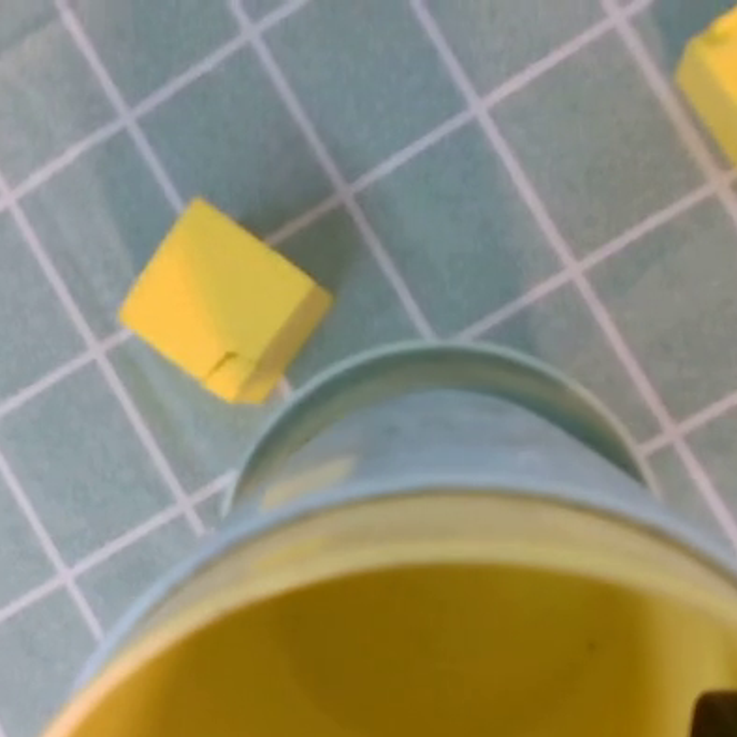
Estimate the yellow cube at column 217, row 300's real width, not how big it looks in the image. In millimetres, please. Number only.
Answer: 44
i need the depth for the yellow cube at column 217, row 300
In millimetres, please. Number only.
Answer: 262
